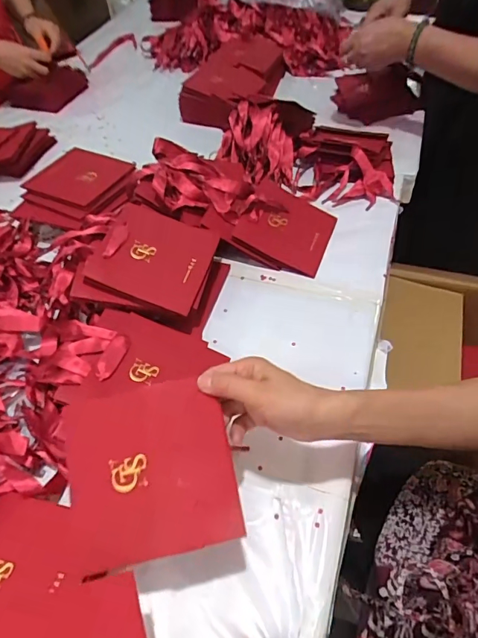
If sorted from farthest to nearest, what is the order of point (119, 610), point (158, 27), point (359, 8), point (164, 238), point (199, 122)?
point (158, 27) > point (359, 8) > point (199, 122) > point (164, 238) > point (119, 610)

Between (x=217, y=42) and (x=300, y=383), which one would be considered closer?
(x=300, y=383)

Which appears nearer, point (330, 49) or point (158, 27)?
point (330, 49)

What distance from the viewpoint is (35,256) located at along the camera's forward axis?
2.305ft

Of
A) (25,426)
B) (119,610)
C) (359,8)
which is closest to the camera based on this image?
(119,610)

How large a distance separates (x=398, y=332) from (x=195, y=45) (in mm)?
931

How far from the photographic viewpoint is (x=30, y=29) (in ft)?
3.56

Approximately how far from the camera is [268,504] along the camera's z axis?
45.3 centimetres

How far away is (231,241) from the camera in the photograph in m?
0.65

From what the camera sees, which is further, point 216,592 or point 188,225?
point 188,225

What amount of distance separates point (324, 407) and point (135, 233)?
14.16 inches

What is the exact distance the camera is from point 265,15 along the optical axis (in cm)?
120.9

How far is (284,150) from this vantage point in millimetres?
763

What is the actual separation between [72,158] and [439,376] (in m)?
0.93

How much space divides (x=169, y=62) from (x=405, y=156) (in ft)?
2.46

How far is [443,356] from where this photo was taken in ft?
3.32

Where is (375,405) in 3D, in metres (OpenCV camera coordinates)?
(0.122, 0.077, 0.385)

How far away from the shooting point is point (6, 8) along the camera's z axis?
3.745 feet

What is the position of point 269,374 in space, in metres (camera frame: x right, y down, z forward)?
(0.028, 0.050, 0.393)

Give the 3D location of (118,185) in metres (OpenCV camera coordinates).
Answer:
(-0.194, -0.214, 0.692)

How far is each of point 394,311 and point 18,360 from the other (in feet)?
2.49

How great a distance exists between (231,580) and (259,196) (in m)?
0.51

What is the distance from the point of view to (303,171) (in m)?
0.81
